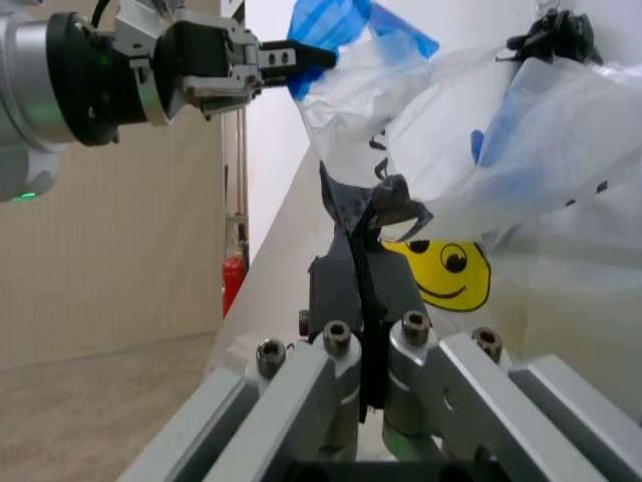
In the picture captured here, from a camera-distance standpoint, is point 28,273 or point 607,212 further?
point 28,273

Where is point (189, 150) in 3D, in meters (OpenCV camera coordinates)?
(-0.857, -0.468, 2.142)

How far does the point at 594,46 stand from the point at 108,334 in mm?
2318

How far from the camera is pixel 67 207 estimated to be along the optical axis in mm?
1777

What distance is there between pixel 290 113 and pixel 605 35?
1.942 ft

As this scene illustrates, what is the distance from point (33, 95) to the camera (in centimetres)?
21.7

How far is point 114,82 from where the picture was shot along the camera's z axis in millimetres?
233

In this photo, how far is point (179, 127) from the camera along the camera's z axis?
2.085m

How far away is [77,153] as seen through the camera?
178.1 cm

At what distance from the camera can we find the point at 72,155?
5.800 ft

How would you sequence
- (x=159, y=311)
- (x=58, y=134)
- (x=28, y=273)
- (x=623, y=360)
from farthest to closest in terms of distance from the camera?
(x=159, y=311), (x=28, y=273), (x=623, y=360), (x=58, y=134)

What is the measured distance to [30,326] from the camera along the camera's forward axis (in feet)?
5.746

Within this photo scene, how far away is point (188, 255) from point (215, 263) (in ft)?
0.627

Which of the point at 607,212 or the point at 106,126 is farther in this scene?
the point at 607,212

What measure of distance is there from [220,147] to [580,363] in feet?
7.382

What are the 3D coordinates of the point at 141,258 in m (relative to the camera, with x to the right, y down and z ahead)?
(-1.103, 0.064, 2.018)

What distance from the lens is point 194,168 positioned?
216.7cm

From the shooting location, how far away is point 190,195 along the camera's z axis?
2165 millimetres

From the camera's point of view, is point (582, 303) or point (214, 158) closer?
point (582, 303)

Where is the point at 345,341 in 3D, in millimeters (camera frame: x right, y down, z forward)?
(7, 19, 86)

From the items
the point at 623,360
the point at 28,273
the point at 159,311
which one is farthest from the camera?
the point at 159,311

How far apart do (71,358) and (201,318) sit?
73.6 cm

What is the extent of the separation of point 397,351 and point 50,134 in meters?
0.271
